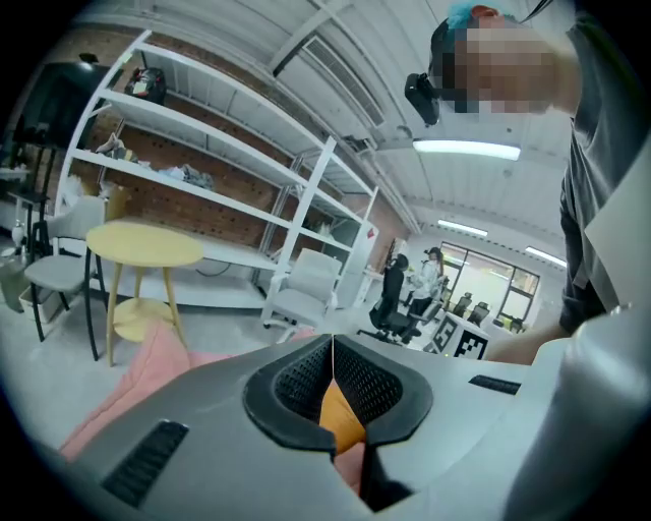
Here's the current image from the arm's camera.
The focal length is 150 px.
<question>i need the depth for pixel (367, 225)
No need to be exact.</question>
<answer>2.3 m</answer>
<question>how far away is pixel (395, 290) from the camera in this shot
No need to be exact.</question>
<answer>1.5 m</answer>
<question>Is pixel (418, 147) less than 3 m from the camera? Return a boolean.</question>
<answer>true</answer>
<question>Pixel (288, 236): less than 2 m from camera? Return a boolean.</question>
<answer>true</answer>
